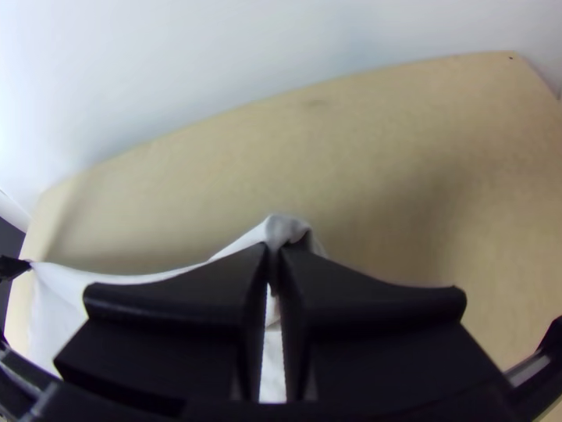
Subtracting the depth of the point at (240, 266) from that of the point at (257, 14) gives 7.4 inches.
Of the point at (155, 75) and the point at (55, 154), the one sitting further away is the point at (55, 154).
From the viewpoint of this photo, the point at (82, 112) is 14.7 inches away.
